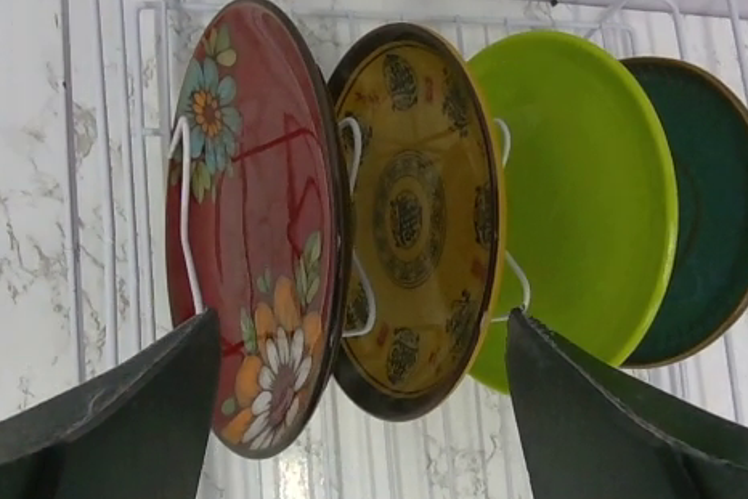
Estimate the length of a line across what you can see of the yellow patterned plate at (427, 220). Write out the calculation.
Actual size ≈ 13.9 cm
Edge pixels: (414, 25), (423, 412)
Apparent size = √((423 - 414)² + (412 - 25)²) = 387 px
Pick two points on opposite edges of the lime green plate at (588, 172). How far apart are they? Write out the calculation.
Actual size ≈ 12.5 cm
Edge pixels: (554, 33), (622, 360)
Apparent size = √((622 - 554)² + (360 - 33)²) = 334 px
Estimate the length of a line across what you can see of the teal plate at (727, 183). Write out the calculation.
Actual size ≈ 11.2 cm
Edge pixels: (700, 69), (701, 348)
Apparent size = √((701 - 700)² + (348 - 69)²) = 279 px
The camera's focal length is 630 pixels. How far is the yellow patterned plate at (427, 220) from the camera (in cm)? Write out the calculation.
Depth = focal length × actual size / apparent size = 630 × 13.9 / 387 = 22.6 cm
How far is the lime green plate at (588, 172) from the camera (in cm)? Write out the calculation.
Depth = focal length × actual size / apparent size = 630 × 12.5 / 334 = 23.6 cm
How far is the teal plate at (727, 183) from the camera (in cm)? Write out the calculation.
Depth = focal length × actual size / apparent size = 630 × 11.2 / 279 = 25.3 cm
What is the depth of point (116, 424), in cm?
8.8
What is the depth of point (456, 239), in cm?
21.7
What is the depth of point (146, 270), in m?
0.30
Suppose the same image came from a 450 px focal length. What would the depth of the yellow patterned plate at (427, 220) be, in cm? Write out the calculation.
Depth = focal length × actual size / apparent size = 450 × 13.9 / 387 = 16.2 cm
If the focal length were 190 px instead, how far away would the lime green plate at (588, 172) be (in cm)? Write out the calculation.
Depth = focal length × actual size / apparent size = 190 × 12.5 / 334 = 7.1 cm
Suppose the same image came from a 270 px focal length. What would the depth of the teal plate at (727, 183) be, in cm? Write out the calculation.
Depth = focal length × actual size / apparent size = 270 × 11.2 / 279 = 10.8 cm
